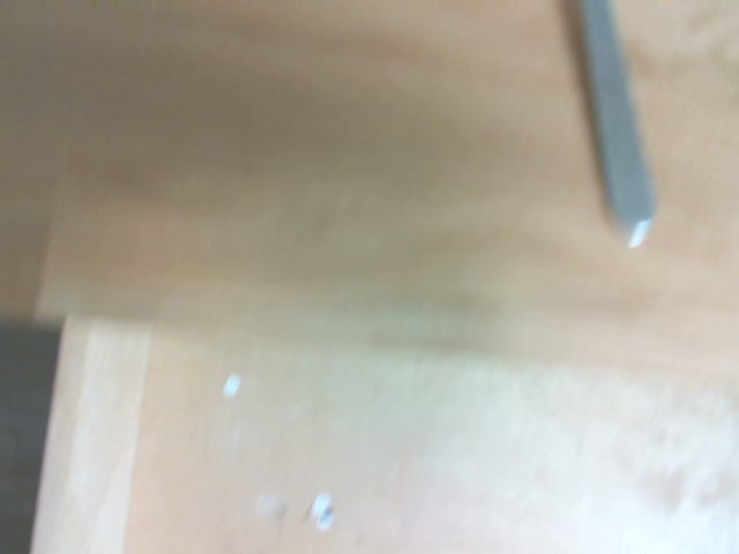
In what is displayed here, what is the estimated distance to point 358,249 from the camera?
0.22 m

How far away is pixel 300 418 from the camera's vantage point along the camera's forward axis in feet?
1.33

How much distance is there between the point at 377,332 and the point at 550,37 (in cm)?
10.9

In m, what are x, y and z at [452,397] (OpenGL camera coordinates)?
(0.047, -0.073, -0.404)

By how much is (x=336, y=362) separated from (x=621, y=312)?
217 mm

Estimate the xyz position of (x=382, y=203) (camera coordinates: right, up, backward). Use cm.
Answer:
(0.4, 2.1, -21.9)

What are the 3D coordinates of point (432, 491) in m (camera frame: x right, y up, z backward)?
(0.035, -0.126, -0.401)

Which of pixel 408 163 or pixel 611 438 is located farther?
pixel 611 438

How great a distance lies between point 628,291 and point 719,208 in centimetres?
3.9

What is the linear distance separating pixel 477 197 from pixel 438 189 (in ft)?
0.04

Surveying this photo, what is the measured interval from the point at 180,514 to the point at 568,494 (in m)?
0.22

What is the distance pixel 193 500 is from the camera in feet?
1.32

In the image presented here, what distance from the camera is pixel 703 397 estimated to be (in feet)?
1.31

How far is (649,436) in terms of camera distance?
15.73 inches

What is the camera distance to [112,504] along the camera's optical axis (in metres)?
0.37

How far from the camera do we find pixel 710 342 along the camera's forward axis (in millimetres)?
215

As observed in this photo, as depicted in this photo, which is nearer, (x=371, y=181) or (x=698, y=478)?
(x=371, y=181)

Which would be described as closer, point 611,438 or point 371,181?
point 371,181

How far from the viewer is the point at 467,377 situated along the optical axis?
0.40 meters

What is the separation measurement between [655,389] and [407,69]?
26.7 centimetres

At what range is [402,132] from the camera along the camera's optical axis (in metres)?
0.22
